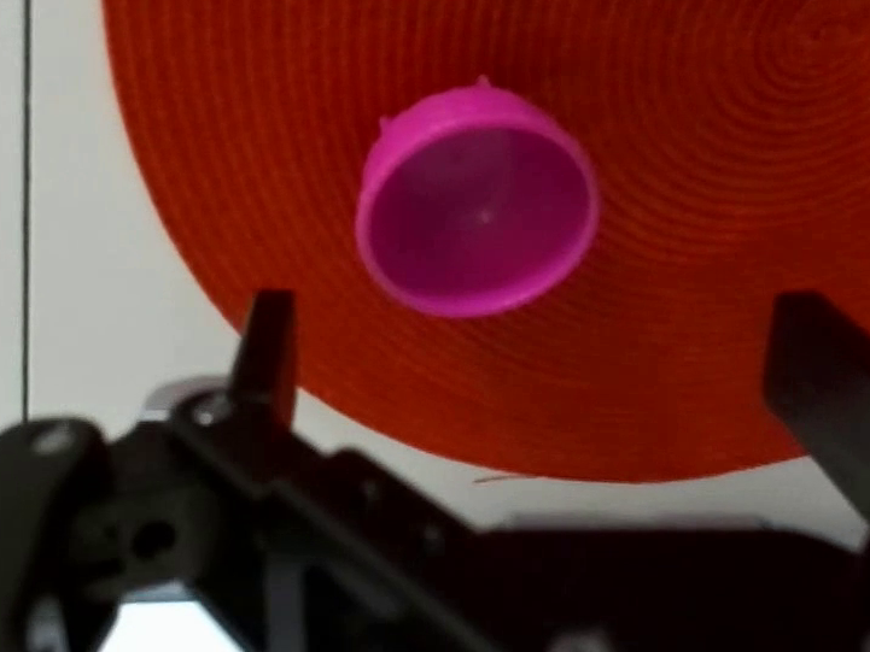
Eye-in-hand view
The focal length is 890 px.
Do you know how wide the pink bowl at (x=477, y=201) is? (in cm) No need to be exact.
6 centimeters.
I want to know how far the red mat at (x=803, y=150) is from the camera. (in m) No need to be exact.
0.25 meters.
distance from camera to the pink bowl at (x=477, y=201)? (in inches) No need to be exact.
9 inches.
